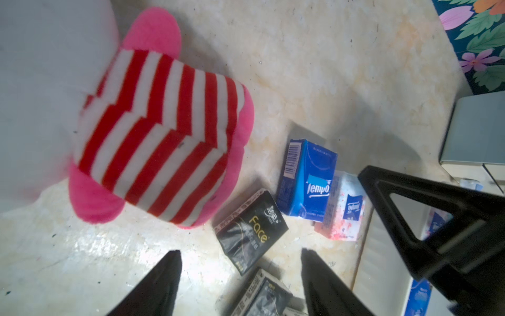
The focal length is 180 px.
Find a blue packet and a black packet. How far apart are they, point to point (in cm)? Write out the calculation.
Blue packet: at (311, 161), depth ≈ 17.7 cm
Black packet: at (255, 226), depth ≈ 16.2 cm
Difference across the image ≈ 8.0 cm
Depth difference = 17.7 − 16.2 = 1.5 cm
Total distance = √(difference across the image² + depth difference²) = √(8.0² + 1.5²) = 8.1 cm
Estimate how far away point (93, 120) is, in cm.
7.6
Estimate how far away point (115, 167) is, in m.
0.078
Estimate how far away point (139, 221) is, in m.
0.144
